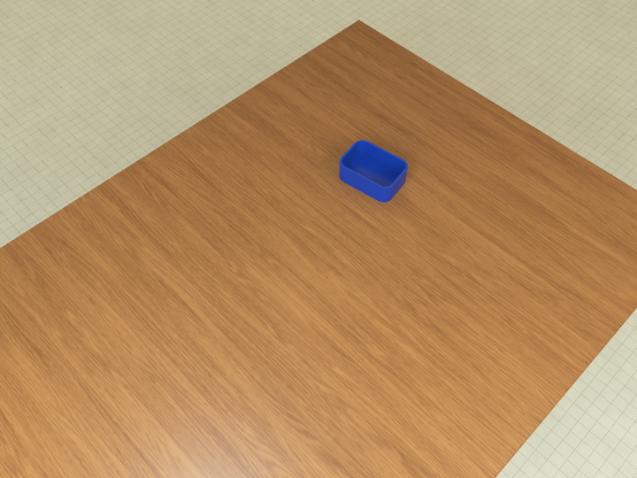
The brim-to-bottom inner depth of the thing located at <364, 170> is 3.5 cm.
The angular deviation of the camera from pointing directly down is 35 degrees.
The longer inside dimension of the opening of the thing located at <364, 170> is 10.0 cm.
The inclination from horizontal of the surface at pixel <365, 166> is 0 degrees.
